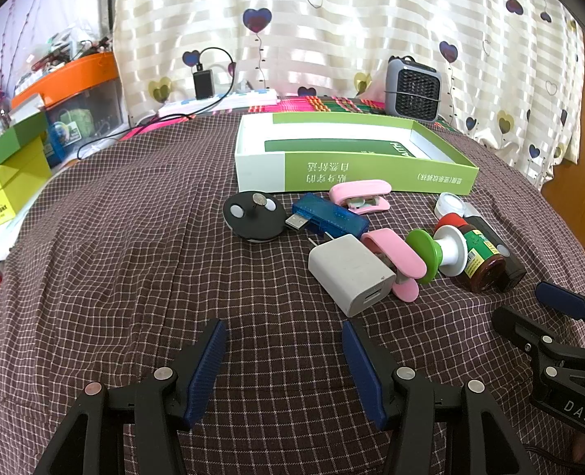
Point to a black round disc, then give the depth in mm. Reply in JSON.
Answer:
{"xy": [253, 217], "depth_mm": 164}

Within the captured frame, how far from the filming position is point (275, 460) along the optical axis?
0.236 ft

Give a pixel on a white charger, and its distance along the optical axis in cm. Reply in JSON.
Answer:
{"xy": [349, 273], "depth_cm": 12.5}

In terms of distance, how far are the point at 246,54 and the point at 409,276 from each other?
58.6 cm

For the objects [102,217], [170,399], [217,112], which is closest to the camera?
[170,399]

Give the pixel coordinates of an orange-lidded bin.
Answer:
[75, 91]

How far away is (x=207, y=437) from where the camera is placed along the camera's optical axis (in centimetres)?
7.8

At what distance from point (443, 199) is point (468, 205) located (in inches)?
1.50

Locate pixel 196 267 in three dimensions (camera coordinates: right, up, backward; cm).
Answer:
(-6.1, -1.8, -15.0)

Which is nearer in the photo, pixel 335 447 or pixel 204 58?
pixel 335 447

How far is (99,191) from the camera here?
23.3 centimetres

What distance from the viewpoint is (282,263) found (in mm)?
152

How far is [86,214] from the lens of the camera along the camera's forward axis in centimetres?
18.6

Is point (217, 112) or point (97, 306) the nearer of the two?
point (97, 306)

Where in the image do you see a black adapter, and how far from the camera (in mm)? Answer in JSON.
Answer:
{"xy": [204, 85], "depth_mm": 441}

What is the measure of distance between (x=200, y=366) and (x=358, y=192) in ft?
0.506

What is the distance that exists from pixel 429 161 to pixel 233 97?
418 mm

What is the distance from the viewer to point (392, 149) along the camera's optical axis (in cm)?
29.5

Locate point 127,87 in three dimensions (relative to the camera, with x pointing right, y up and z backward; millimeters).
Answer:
(-374, 360, -416)

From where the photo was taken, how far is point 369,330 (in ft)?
0.391

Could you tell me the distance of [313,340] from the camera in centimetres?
11.5
